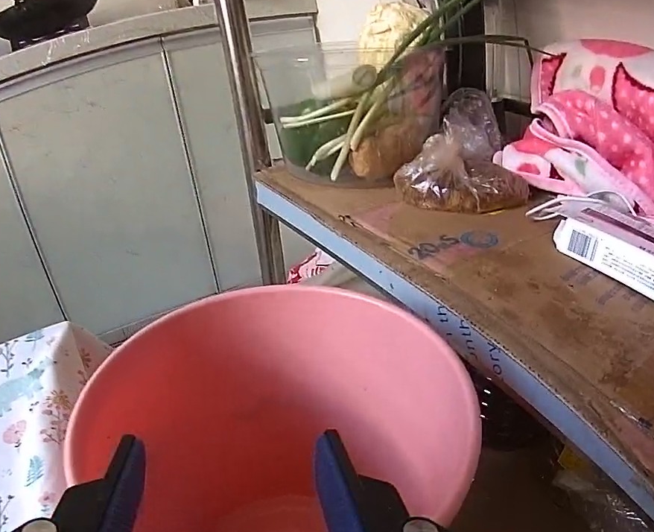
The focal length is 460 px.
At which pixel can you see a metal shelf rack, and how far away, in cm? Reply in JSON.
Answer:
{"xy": [521, 378], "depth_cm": 26.5}

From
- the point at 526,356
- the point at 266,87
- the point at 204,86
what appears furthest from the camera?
the point at 204,86

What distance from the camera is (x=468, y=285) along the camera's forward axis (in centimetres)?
30.8

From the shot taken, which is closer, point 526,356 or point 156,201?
point 526,356

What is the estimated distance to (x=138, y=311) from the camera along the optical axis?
107.5 cm

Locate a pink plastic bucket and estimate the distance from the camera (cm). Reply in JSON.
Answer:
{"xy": [272, 401], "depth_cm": 34.6}

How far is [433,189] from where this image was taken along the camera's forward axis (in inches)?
16.39

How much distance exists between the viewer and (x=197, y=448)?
0.312m

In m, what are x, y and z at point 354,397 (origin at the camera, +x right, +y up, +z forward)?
(0.023, -0.097, 0.334)

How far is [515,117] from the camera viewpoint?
1.985ft

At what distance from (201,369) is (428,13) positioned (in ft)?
1.357

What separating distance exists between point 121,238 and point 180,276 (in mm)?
186

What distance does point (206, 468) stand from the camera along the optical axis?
32.2 centimetres

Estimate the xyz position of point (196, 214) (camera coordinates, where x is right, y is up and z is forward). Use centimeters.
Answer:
(-30.6, 12.7, 105.7)

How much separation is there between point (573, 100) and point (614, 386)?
1.053ft

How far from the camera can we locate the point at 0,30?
83.7 cm

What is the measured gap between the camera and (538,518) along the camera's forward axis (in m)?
0.486

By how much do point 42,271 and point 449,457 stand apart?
0.989m
